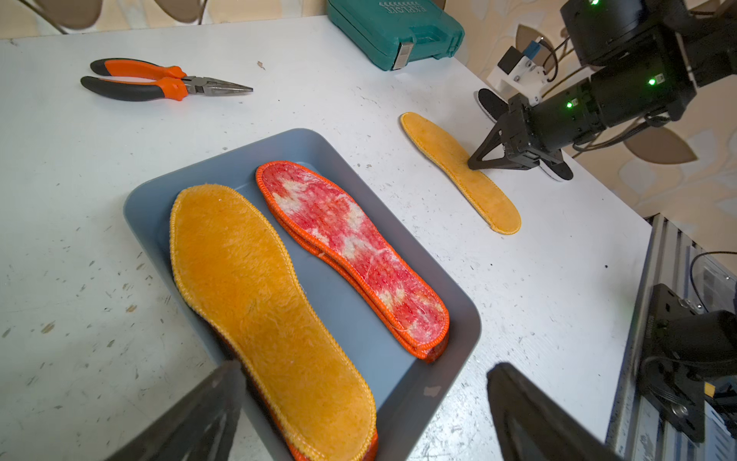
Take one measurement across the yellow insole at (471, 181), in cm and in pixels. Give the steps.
Actual span: about 23.9 cm
Endpoints: (408, 112), (517, 231)
Span in pixels = sqrt((517 - 408)^2 + (231 - 112)^2) = 161 px
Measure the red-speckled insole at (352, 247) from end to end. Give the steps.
Actual span: about 24.1 cm
Endpoints: (267, 163), (444, 337)
Span in pixels = sqrt((444 - 267)^2 + (337 - 163)^2) = 248 px
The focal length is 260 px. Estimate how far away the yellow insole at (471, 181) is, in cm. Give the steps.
Distance from the camera = focal length * actual span / span in pixels = 260 * 23.9 / 161 = 38.6 cm
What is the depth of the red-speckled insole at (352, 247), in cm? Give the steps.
Distance from the camera = focal length * actual span / span in pixels = 260 * 24.1 / 248 = 25.3 cm
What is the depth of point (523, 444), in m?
0.078
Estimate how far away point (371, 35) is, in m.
0.452
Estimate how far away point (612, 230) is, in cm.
43.2
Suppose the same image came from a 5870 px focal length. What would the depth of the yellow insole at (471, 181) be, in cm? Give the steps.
Distance from the camera = focal length * actual span / span in pixels = 5870 * 23.9 / 161 = 871.4 cm
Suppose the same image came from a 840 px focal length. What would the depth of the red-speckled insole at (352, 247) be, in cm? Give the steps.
Distance from the camera = focal length * actual span / span in pixels = 840 * 24.1 / 248 = 81.6 cm
